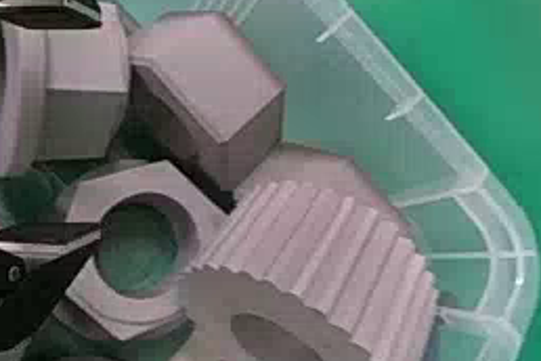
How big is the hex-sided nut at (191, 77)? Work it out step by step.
Actual span ≈ 9.0 cm
Endpoints: (149, 27), (260, 159)
Span in pixels = √((260 - 149)² + (159 - 27)²) = 172 px
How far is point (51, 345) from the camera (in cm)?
23.7
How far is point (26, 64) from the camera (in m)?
0.181
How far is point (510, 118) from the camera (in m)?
0.448
